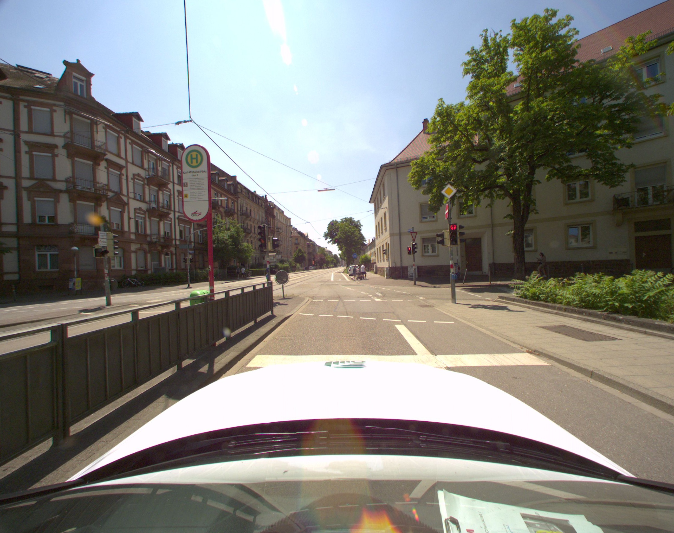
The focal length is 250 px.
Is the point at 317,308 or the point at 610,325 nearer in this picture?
the point at 610,325

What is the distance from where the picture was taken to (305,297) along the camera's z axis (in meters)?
12.0

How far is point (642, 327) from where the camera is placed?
490cm

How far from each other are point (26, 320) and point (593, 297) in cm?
1648

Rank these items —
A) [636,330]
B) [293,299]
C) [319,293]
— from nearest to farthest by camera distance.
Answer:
[636,330] < [293,299] < [319,293]

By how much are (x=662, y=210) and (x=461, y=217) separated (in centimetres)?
1058

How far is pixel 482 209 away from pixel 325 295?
50.2ft

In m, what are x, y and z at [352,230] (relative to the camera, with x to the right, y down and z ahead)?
(2.17, -7.07, 52.50)

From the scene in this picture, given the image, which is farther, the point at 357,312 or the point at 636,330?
the point at 357,312

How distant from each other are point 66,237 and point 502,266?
35073 millimetres

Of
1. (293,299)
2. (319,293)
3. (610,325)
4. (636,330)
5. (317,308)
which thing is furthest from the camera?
(319,293)

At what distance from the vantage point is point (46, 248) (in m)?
20.4

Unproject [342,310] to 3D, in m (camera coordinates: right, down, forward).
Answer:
(0.04, 1.54, 8.72)

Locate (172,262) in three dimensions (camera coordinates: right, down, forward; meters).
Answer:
(-21.34, -0.25, 31.68)

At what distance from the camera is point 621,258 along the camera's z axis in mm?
15614

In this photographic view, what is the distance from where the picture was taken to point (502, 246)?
19.4m

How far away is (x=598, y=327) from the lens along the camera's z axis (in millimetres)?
5363

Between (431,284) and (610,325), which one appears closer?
(610,325)

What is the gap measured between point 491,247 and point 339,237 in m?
40.2

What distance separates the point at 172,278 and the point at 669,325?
3285 cm

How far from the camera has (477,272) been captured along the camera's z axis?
2101 cm

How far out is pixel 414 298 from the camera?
11316 mm

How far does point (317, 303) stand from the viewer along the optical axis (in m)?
10.4
